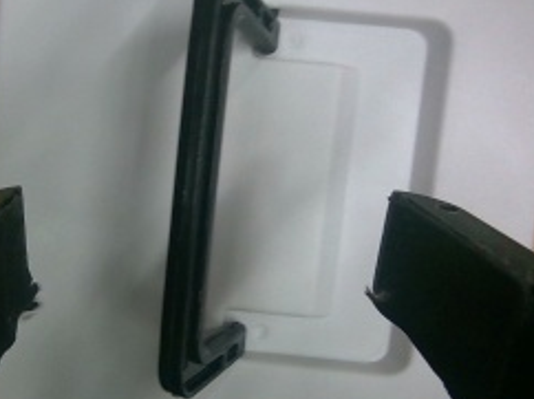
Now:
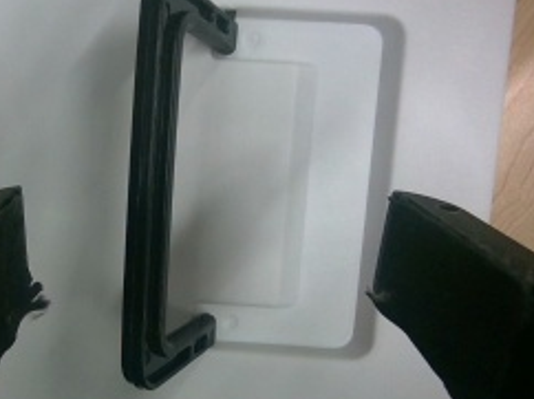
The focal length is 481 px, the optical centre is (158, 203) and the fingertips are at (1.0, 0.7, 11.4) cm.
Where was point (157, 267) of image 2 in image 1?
[200, 267]
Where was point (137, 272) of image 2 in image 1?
[180, 271]
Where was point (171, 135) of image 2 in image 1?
[218, 130]
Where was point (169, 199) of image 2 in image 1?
[214, 195]
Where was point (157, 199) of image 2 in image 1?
[204, 194]
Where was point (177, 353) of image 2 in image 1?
[210, 362]
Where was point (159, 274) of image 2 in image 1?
[202, 274]
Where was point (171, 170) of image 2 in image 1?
[216, 167]
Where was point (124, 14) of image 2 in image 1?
[164, 8]
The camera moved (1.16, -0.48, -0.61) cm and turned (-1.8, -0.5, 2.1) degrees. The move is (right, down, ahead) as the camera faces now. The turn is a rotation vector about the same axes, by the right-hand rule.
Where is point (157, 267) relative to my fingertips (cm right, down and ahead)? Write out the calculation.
Same point in image 1: (200, 267)
Lens distortion: small
Corrected for the turn = (200, 267) rotated by (1.8, 0.5, -2.1) degrees = (206, 250)
Disparity in x = 206 - 157 = 49 px
Pixels from centre = 206 - 158 = 48 px
Depth = (focal length · move right - pixels from centre · move ahead) / disparity = (481 · 1.16 - 48 · (-0.61)) / 49 = (557.96 - (-29.28)) / 49 = 587.24 / 49 = 12.0 cm
Right of the camera = (x - centre x) · depth / focal length = (157 - 158) · 12.0 / 481 = 0.0 cm
Down from the camera = (y - centre y) · depth / focal length = (267 - 203) · 12.0 / 481 = 1.6 cm
From the fingertips = (right, down, depth) - fingertips = (0.0, 1.6, 12.0) - (1.0, 0.7, 11.4) = (-1.0, 0.9, 0.6) cm
If I closed now, would that point be between the fingertips? maybe
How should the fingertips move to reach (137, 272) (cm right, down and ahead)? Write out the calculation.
Same point in image 1: (180, 271)
Lens distortion: small
Corrected for the turn = (180, 271) rotated by (1.8, 0.5, -2.1) degrees = (186, 255)
Disparity in x = 186 - 137 = 49 px
Pixels from centre = 186 - 158 = 28 px
Depth = (focal length · move right - pixels from centre · move ahead) / disparity = (481 · 1.16 - 28 · (-0.61)) / 49 = (557.96 - (-17.08)) / 49 = 575.04 / 49 = 11.7 cm
Right of the camera = (x - centre x) · depth / focal length = (137 - 158) · 11.7 / 481 = -0.5 cm
Down from the camera = (y - centre y) · depth / focal length = (272 - 203) · 11.7 / 481 = 1.7 cm
From the fingertips = (right, down, depth) - fingertips = (-0.5, 1.7, 11.7) - (1.0, 0.7, 11.4) = (-1.5, 1.0, 0.3) cm
If I closed now, would that point be between the fingertips? yes
